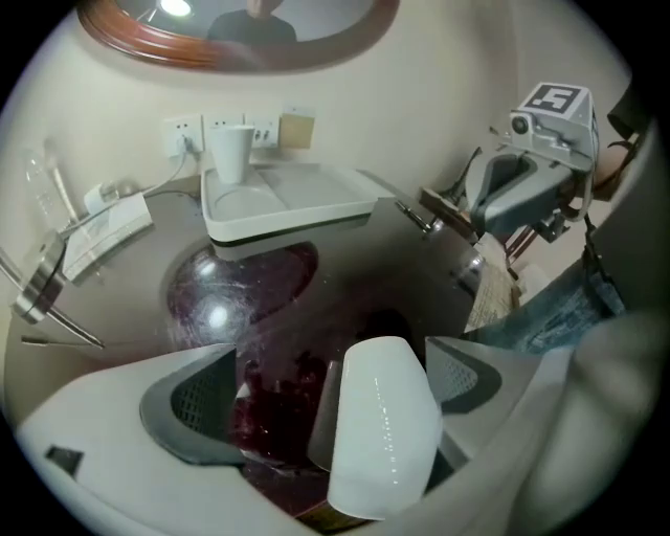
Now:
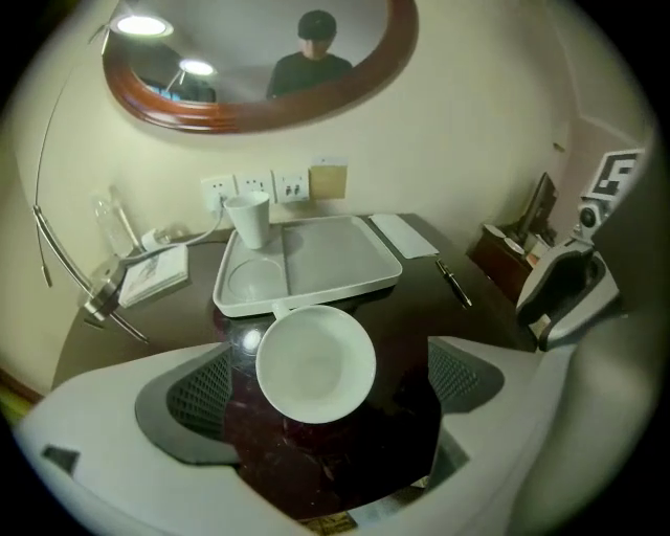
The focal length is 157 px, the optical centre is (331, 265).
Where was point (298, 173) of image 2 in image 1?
[269, 119]
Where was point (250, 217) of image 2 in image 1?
[238, 141]
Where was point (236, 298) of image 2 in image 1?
[229, 219]
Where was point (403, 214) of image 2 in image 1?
[359, 170]
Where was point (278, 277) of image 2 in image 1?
[271, 199]
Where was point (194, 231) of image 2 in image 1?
[145, 186]
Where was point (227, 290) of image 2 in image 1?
[217, 213]
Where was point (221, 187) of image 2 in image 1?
[186, 128]
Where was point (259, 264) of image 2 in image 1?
[243, 193]
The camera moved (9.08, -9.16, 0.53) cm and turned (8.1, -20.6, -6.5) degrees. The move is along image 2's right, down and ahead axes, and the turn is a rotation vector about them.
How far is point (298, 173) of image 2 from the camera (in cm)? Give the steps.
Same point in image 1: (269, 119)
Lens distortion: too large to triangulate
Depth by eye ≈ 36.7 cm
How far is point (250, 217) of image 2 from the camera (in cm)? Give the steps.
Same point in image 1: (238, 141)
Lens distortion: too large to triangulate
Depth by eye ≈ 24.5 cm
